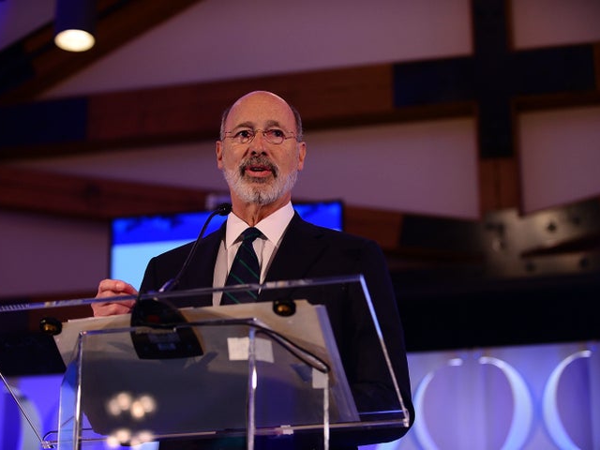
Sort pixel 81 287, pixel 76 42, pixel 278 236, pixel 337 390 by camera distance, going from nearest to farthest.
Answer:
1. pixel 337 390
2. pixel 278 236
3. pixel 76 42
4. pixel 81 287

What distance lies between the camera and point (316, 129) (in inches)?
458

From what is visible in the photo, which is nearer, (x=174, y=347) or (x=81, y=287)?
(x=174, y=347)

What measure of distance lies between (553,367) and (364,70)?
2371 mm

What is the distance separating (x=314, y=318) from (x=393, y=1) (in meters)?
8.48

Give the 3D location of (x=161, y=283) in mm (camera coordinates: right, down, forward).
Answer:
(-346, 146, 4956)

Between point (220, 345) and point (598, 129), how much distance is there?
7.46 meters

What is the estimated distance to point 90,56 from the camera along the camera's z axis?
1263 centimetres

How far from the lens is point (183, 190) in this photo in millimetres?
11537

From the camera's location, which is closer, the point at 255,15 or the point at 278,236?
the point at 278,236

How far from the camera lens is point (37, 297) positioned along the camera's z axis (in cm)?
1128

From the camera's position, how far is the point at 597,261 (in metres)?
9.88

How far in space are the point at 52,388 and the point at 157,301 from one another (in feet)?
24.0

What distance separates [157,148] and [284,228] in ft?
24.3

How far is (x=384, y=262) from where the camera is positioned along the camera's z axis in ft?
15.3

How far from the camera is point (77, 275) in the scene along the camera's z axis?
1210 cm

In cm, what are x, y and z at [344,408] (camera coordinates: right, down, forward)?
(8, 34, 363)

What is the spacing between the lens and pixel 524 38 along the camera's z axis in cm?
1116

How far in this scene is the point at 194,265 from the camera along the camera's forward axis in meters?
4.80

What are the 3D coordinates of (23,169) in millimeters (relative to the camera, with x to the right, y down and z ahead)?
(-1729, -349, 12417)

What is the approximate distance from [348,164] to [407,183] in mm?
431

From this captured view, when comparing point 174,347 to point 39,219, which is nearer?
point 174,347

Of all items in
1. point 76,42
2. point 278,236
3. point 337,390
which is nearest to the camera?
point 337,390
